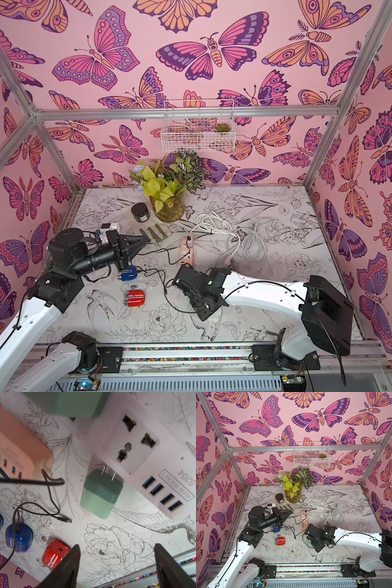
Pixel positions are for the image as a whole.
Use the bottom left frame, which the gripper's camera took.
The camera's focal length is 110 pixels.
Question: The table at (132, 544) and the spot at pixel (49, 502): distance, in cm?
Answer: Approximately 16.5 centimeters

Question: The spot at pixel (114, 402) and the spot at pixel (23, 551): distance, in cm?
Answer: Approximately 35.9 centimeters

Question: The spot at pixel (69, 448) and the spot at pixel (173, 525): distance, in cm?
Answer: Approximately 16.7 centimeters

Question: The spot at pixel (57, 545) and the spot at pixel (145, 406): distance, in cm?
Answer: Approximately 27.3 centimeters

